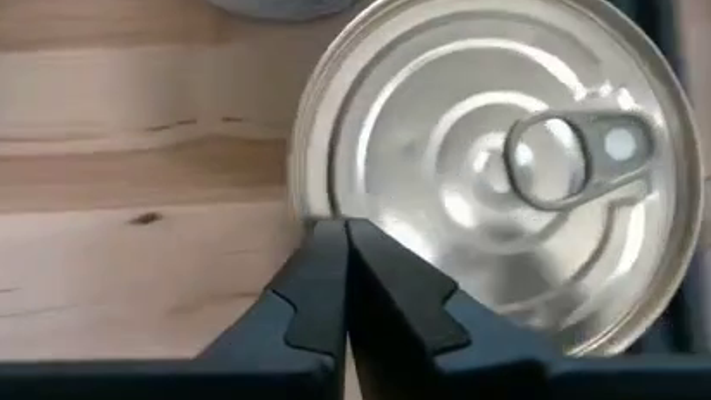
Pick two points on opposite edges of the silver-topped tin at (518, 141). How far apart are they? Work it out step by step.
Actual size ~ 8.6 cm
Edges: (331, 45), (696, 232)
Size in pixels = sqrt((696 - 331)**2 + (232 - 45)**2) = 410 px
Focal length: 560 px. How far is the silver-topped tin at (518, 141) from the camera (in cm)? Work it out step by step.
Depth = focal length * actual size / size in pixels = 560 * 8.6 / 410 = 11.7 cm
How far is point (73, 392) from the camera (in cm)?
3.5
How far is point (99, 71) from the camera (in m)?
0.16
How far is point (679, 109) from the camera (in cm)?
12.0
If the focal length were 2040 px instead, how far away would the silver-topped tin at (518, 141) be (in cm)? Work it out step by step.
Depth = focal length * actual size / size in pixels = 2040 * 8.6 / 410 = 42.8 cm
